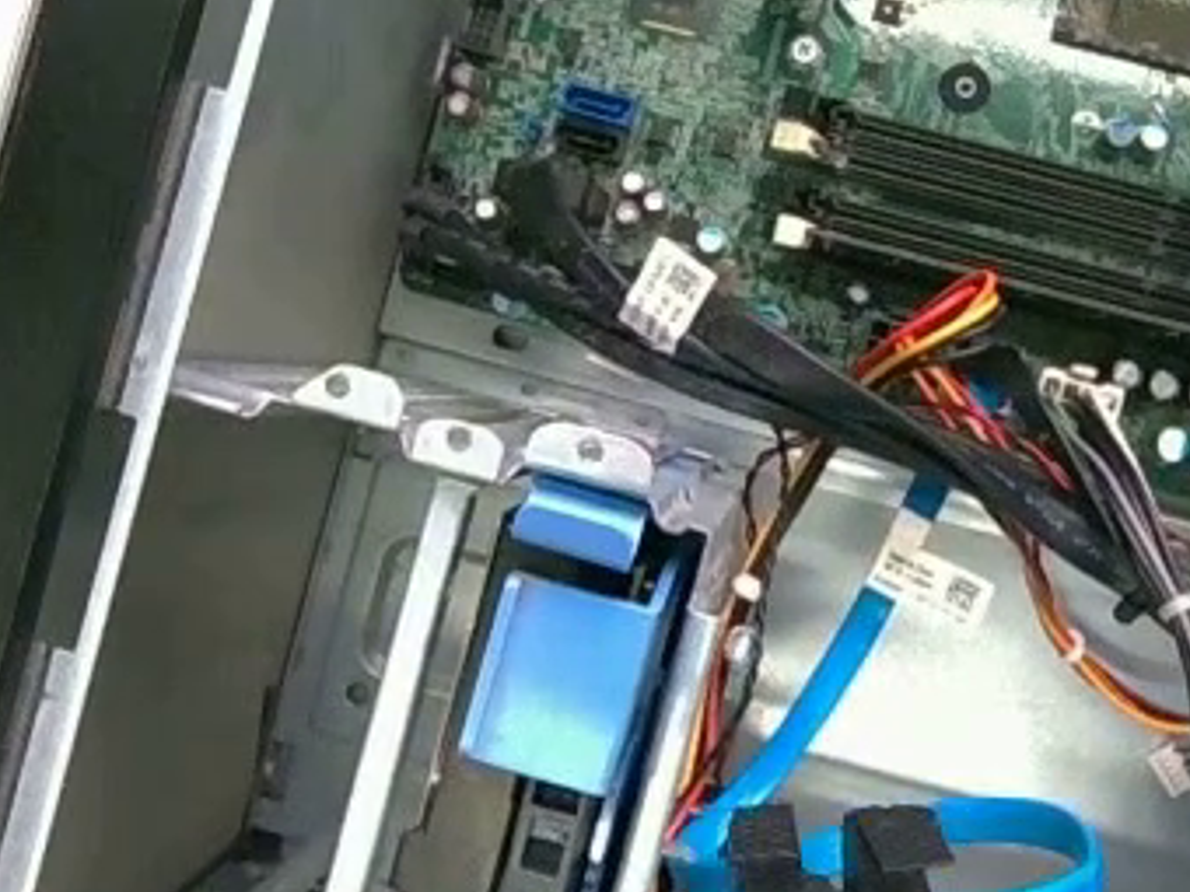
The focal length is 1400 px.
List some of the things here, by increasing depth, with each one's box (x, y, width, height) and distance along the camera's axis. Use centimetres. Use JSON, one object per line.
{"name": "blue plastic latch", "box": [511, 479, 137, 95], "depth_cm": 18.5}
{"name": "blue plastic latch", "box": [462, 560, 220, 238], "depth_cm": 18.9}
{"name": "black cable bundle", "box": [406, 157, 738, 455], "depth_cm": 25.8}

